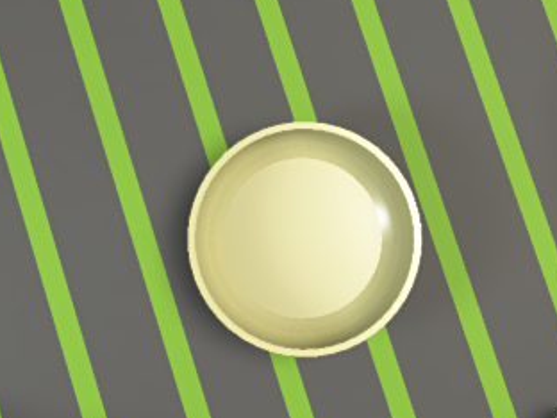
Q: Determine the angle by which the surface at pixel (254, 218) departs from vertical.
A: 90°
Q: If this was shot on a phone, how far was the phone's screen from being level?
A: 3°
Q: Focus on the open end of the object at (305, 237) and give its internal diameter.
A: 97 mm
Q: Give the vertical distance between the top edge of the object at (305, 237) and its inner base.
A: 20 mm
